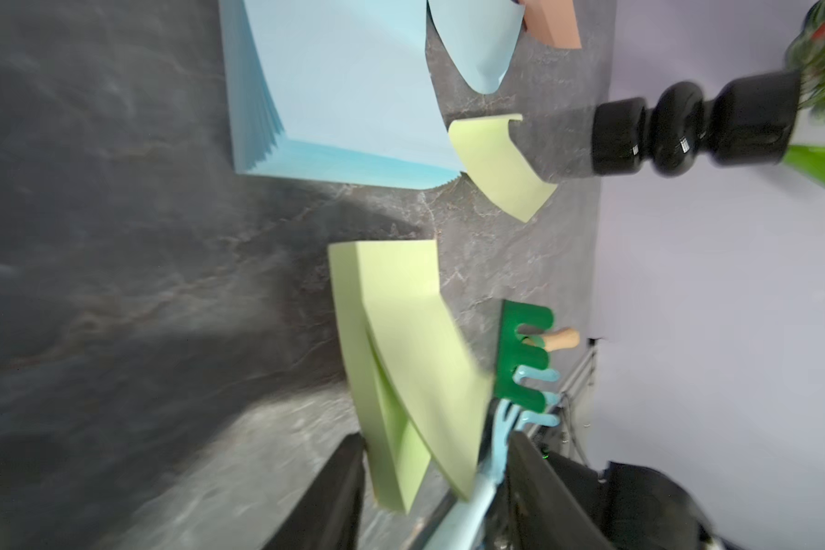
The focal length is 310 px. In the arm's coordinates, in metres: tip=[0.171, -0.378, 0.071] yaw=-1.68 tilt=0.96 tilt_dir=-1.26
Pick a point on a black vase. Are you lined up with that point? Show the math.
Black vase: pixel (739, 128)
Where the gripper would land, going straight down: (402, 435)
Offset right in the image ≈ 0.404 m
Offset up in the image ≈ 0.161 m
Image right, in the arm's axes = (cos(yaw), sin(yaw)) = (cos(-1.68), sin(-1.68)) = (-0.109, -0.994)
Image up, in the arm's axes = (-sin(yaw), cos(yaw)) = (0.994, -0.109)
Move = offset right · image right + offset up · image up = 0.404 · (-0.109, -0.994) + 0.161 · (0.994, -0.109) = (0.116, -0.419) m
New position = tip + move = (0.171, -0.378) + (0.116, -0.419) = (0.287, -0.797) m
Length of the move = √(0.116² + (-0.419)²) = 0.435 m
Lined up (within 0.02 m)? 0.435 ≥ 0.02, so no
